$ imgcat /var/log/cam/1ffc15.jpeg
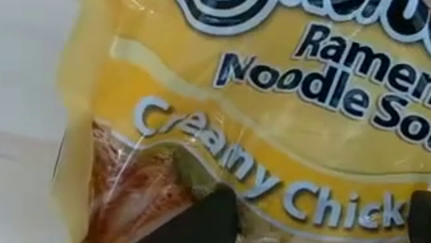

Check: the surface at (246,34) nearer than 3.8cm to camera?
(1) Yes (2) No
2
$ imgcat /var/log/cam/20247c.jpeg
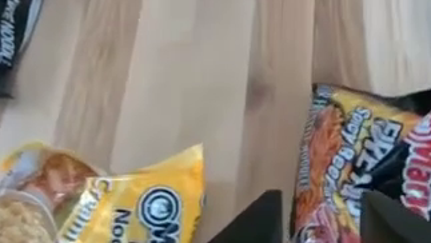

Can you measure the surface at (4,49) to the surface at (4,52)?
0.2cm.
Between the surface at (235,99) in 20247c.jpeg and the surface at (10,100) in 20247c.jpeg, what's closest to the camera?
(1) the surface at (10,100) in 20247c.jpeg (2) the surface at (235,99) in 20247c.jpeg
2
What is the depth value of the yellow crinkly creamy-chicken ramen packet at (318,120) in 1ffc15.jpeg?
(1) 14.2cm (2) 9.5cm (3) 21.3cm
2
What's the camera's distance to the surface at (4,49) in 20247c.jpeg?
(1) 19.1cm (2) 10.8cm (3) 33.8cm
3
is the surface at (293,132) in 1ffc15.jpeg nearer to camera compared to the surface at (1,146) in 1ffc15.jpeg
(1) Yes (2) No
1
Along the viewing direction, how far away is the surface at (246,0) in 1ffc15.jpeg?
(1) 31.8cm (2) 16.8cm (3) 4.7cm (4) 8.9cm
4
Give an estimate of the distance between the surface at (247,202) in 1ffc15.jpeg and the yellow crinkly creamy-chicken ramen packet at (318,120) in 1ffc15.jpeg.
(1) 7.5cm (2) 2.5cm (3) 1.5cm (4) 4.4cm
2
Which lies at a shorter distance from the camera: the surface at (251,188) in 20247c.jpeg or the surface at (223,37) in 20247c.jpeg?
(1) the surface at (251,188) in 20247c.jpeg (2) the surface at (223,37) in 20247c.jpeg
1
